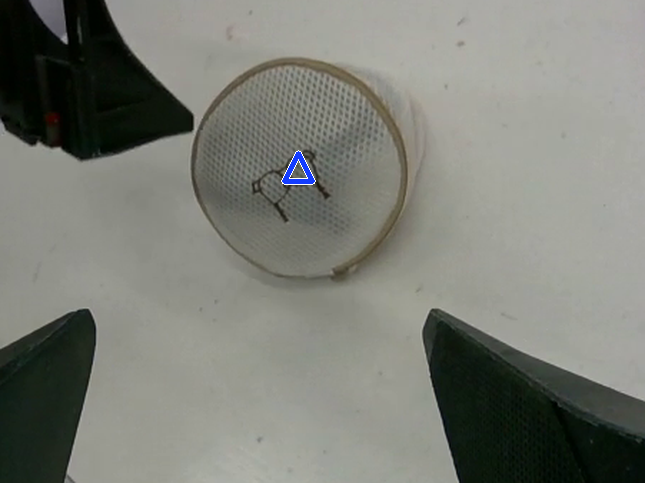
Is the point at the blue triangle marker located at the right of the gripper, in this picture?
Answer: Yes.
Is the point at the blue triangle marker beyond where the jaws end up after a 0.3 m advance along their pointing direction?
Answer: No.
